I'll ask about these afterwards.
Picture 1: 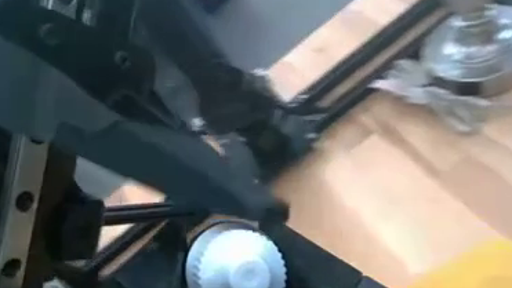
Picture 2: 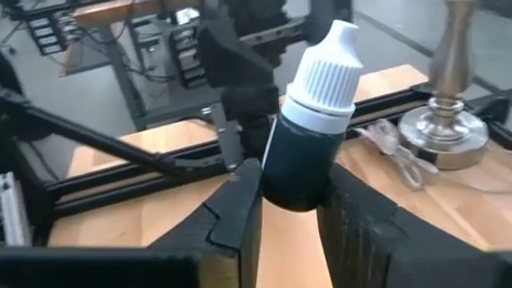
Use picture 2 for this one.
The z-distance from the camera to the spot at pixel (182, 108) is 193.2 centimeters.
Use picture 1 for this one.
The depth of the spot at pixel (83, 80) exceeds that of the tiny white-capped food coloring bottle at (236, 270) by 3.6 centimeters.
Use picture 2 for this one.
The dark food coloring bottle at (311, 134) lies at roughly 8.9 centimeters from the camera.
